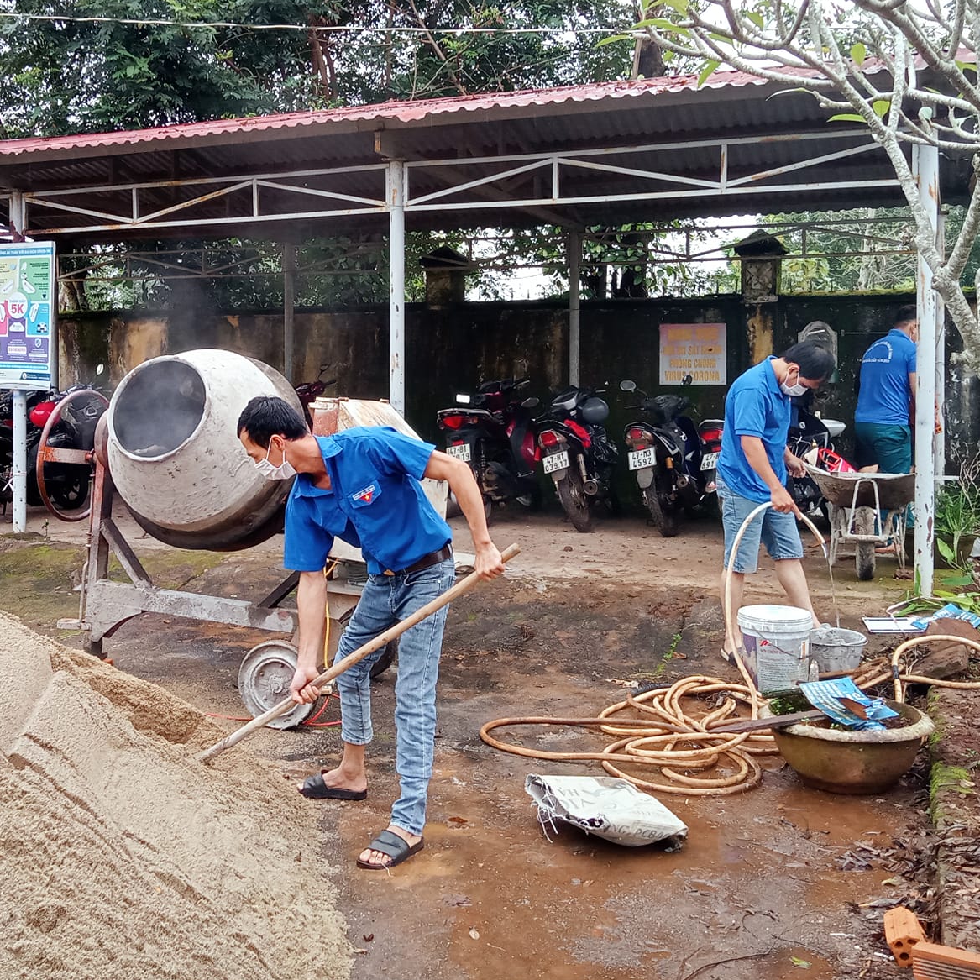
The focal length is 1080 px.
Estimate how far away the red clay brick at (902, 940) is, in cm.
265.6
